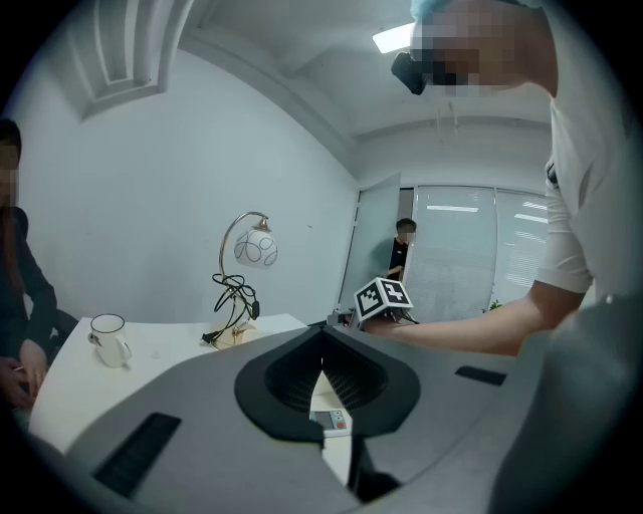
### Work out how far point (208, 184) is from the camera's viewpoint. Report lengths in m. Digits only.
0.93

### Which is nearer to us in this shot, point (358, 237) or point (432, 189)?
point (432, 189)

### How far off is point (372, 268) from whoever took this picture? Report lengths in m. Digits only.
2.17

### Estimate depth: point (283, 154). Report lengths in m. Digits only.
1.35

